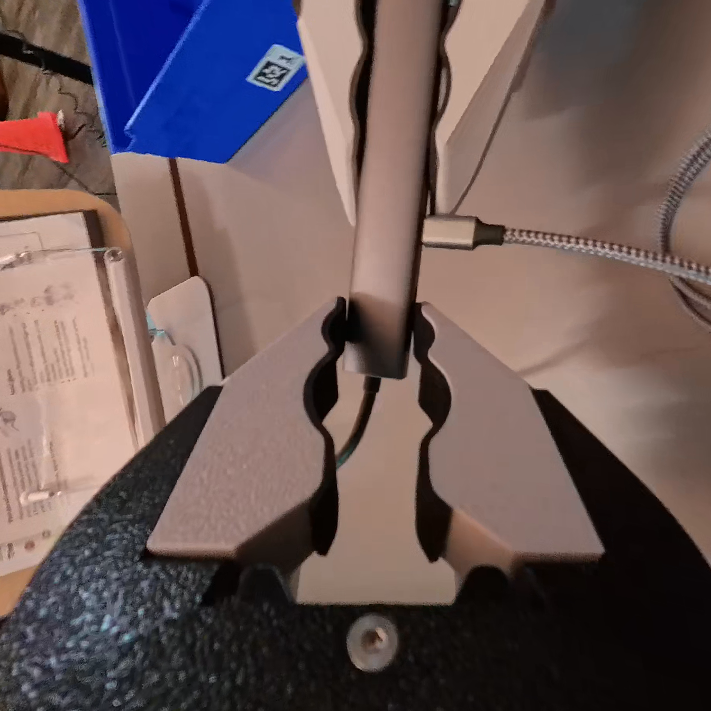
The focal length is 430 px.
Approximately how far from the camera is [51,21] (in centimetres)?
286.6

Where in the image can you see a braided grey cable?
(584, 248)

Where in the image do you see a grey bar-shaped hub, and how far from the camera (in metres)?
(391, 171), 0.125 metres

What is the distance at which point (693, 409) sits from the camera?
196 mm

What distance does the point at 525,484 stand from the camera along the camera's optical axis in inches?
2.85

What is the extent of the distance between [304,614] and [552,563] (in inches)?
1.42

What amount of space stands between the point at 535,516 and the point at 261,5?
0.332m

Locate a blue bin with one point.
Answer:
(177,7)

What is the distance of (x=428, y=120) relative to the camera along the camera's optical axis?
12.2 centimetres

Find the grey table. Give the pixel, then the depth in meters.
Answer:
(693,446), 0.197 meters

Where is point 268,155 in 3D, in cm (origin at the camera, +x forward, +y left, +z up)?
(39.2, 7.8, 18.3)

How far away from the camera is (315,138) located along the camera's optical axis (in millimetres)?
351

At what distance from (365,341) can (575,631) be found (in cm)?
9.5

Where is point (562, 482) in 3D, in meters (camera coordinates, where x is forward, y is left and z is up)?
(0.073, -0.036, -0.022)

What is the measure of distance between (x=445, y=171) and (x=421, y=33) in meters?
0.038

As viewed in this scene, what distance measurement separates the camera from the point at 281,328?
403mm

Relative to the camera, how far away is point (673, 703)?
1.74 inches

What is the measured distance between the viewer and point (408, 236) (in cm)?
12.7
